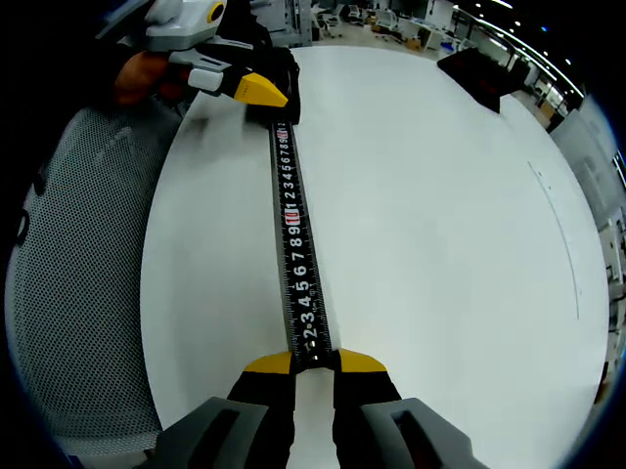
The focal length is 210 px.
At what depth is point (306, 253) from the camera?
0.129 meters

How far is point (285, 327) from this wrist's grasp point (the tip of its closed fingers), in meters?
0.026

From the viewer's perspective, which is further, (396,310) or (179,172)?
(179,172)

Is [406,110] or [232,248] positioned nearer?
[232,248]

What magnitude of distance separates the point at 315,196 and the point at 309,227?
0.039 m

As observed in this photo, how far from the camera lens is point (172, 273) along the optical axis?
14.6cm

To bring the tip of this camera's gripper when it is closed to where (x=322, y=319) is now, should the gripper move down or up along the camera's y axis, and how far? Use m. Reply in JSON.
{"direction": "up", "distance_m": 0.021}

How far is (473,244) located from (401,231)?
0.077 m

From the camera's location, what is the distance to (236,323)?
0.438ft

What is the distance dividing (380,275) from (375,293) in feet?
0.047

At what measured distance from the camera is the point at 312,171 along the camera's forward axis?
174mm

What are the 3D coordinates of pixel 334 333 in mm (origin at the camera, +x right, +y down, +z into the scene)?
(13, 57, 130)

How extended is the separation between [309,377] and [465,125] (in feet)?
1.193

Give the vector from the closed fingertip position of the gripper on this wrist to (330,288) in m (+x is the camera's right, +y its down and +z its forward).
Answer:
(0.006, -0.034, 0.015)

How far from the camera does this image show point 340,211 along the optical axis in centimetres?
16.0

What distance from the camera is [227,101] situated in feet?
0.753

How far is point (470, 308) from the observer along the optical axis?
0.131 metres

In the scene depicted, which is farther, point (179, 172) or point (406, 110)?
point (406, 110)

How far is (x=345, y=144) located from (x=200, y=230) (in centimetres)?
15.8

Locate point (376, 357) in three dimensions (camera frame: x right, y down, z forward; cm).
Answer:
(4.2, 7.5, 12.4)

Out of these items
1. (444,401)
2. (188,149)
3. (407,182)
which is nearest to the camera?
(444,401)

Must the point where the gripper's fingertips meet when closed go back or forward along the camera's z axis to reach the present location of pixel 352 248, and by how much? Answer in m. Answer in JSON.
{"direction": "forward", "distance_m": 0.024}

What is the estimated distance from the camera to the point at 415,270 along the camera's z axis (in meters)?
0.143

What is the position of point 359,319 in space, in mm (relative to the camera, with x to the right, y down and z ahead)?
(30, 48, 133)

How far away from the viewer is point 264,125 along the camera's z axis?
0.200 meters

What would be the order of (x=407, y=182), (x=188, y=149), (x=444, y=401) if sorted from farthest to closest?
1. (x=188, y=149)
2. (x=407, y=182)
3. (x=444, y=401)

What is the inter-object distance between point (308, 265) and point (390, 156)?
137 millimetres
